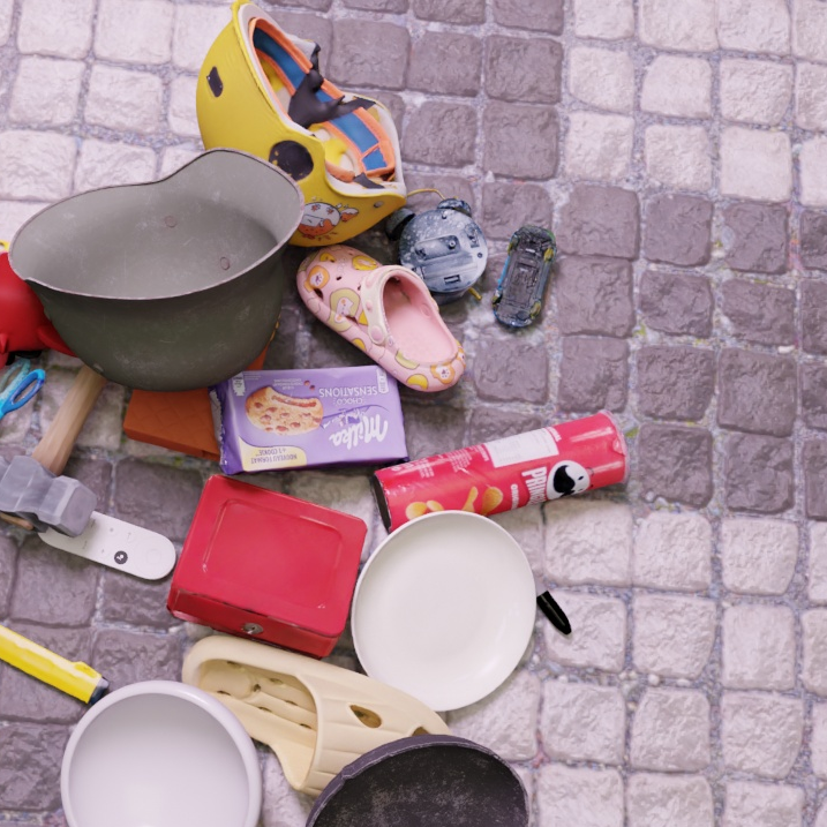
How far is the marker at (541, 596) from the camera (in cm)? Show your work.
Opposite edges: (503, 533), (571, 634)
Actual span across the line of sight ≈ 11.5 cm
Span in pixels = √((571 - 503)² + (634 - 533)²) = 122 px
Focal length ≈ 1060 px
Distance = focal length × actual span / span in pixels = 1060 × 11.5 / 122 = 99.9 cm
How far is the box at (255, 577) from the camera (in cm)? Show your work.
Opposite edges: (184, 540), (353, 593)
Actual span across the line of sight ≈ 15.8 cm
Span in pixels = √((353 - 184)² + (593 - 540)²) = 177 px
Distance = focal length × actual span / span in pixels = 1060 × 15.8 / 177 = 94.6 cm
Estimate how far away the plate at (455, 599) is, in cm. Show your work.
Opposite edges: (442, 510), (442, 712)
Actual span across the line of sight ≈ 18.3 cm
Span in pixels = 712 - 510 = 202 px
Distance = focal length × actual span / span in pixels = 1060 × 18.3 / 202 = 96.0 cm
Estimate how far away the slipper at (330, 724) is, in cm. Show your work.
Opposite edges: (218, 634), (446, 733)
Actual span across the line of sight ≈ 21.5 cm
Span in pixels = √((446 - 218)² + (733 - 634)²) = 249 px
Distance = focal length × actual span / span in pixels = 1060 × 21.5 / 249 = 91.5 cm
